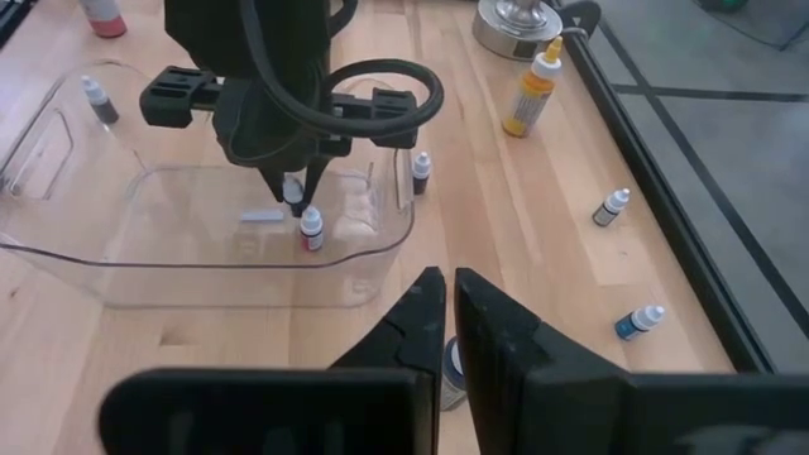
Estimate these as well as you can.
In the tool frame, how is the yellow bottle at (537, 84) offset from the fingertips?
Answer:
129 mm right, 46 mm up and 358 mm forward.
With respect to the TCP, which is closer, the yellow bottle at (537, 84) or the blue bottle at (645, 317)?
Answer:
The blue bottle.
